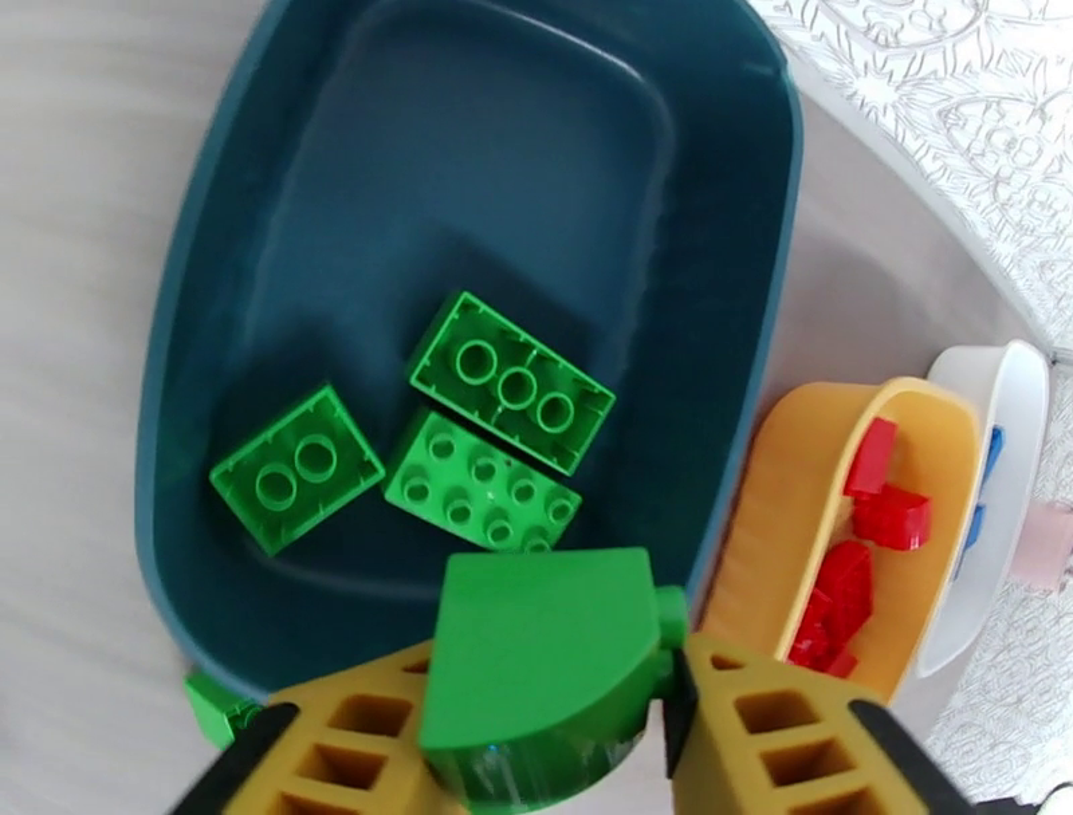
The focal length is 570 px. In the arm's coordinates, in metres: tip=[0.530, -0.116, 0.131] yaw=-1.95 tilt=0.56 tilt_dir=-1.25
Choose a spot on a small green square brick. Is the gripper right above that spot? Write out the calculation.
Small green square brick: at (303, 468)
Where the gripper would land: (568, 672)
Gap right in the image ≈ -0.040 m
Gap up in the image ≈ 0.019 m
Image right, in the arm's axes = (cos(yaw), sin(yaw)) = (cos(-1.95), sin(-1.95)) = (-0.370, -0.929)
Image up, in the arm's axes = (-sin(yaw), cos(yaw)) = (0.929, -0.370)
Move = gap right × image right + gap up × image up = -0.040 × (-0.370, -0.929) + 0.019 × (0.929, -0.370) = (0.032, 0.030) m
Target = tip + move = (0.530, -0.116) + (0.032, 0.030) = (0.562, -0.086) m
Distance to move = √(0.032² + 0.030²) = 0.044 m
Lined up (within 0.02 m)? 0.044 ≥ 0.02, so no
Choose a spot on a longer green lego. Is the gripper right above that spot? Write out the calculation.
Longer green lego: at (475, 363)
Where the gripper would land: (568, 672)
Gap right in the image ≈ 0.015 m (measured parallel to the ground, though from here the point appears left of the landing spot)
Gap up in the image ≈ 0.047 m
Image right, in the arm's axes = (cos(yaw), sin(yaw)) = (cos(-1.95), sin(-1.95)) = (-0.370, -0.929)
Image up, in the arm's axes = (-sin(yaw), cos(yaw)) = (0.929, -0.370)
Move = gap right × image right + gap up × image up = 0.015 × (-0.370, -0.929) + 0.047 × (0.929, -0.370) = (0.038, -0.031) m
Target = tip + move = (0.530, -0.116) + (0.038, -0.031) = (0.568, -0.147) m
Distance to move = √(0.038² + (-0.031)²) = 0.049 m
Lined up (within 0.02 m)? 0.049 ≥ 0.02, so no
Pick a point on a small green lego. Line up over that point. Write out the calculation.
Small green lego: at (553, 646)
Where the gripper would land: (568, 672)
Gap right in the image ≈ -0.012 m
Gap up in the image ≈ 0.020 m
Image right, in the arm's axes = (cos(yaw), sin(yaw)) = (cos(-1.95), sin(-1.95)) = (-0.370, -0.929)
Image up, in the arm's axes = (-sin(yaw), cos(yaw)) = (0.929, -0.370)
Move = gap right × image right + gap up × image up = -0.012 × (-0.370, -0.929) + 0.020 × (0.929, -0.370) = (0.023, 0.004) m
Target = tip + move = (0.530, -0.116) + (0.023, 0.004) = (0.553, -0.112) m
Distance to move = √(0.023² + 0.004²) = 0.023 m
Lined up already (within 0.02 m)? 0.023 ≥ 0.02, so no
